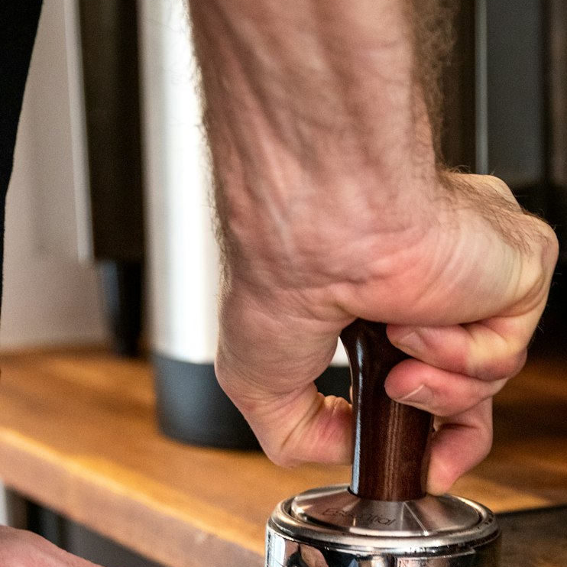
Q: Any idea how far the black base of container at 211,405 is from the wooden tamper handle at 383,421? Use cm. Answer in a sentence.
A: The black base of container at 211,405 and the wooden tamper handle at 383,421 sit about 30.3 centimeters from each other.
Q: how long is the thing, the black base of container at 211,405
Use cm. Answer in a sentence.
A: The true length of the black base of container at 211,405, not its pixel size, is 8.4 centimeters.
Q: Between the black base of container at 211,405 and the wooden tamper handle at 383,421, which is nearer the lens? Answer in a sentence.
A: Comparing the wooden tamper handle at 383,421 and the black base of container at 211,405, the smaller distance from the camera belongs to the wooden tamper handle.
